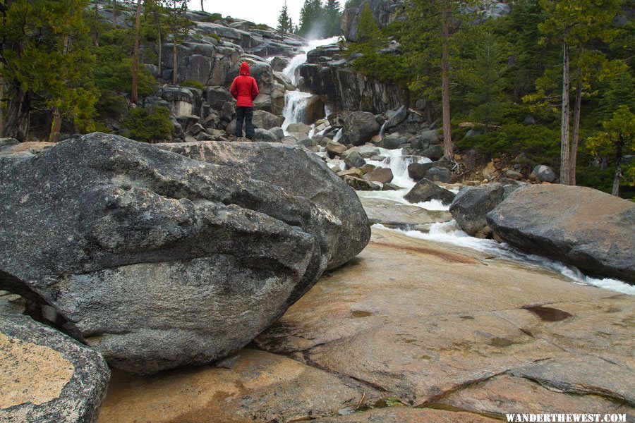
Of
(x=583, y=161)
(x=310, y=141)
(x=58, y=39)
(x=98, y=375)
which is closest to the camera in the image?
(x=98, y=375)

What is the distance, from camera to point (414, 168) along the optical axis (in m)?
21.7

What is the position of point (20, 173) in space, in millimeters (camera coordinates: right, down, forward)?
(-1863, -241, 2732)

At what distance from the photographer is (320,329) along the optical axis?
148 inches

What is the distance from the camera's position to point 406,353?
10.6 feet

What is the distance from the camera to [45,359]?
2135 millimetres

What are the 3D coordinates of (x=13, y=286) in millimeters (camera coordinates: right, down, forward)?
(-1872, 462, 2676)

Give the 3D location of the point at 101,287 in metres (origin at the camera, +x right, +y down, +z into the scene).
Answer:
(-1.28, 0.45, 2.58)

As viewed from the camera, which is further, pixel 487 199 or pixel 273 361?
pixel 487 199

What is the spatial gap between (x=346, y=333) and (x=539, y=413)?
151 centimetres

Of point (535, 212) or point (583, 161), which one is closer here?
point (535, 212)

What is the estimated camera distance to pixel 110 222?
8.23 ft

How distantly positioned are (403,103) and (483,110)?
35.2 ft

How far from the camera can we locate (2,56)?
25.8 ft

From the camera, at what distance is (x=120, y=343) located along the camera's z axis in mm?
2730

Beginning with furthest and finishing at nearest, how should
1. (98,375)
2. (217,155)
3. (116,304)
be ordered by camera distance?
(217,155) > (116,304) > (98,375)

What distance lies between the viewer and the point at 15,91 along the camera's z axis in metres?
8.18

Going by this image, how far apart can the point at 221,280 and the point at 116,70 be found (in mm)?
30802

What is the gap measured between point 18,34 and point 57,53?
0.63m

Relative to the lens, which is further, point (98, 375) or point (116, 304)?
point (116, 304)

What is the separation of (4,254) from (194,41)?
42686 millimetres

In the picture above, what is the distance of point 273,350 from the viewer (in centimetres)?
344

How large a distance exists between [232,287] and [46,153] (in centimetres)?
148
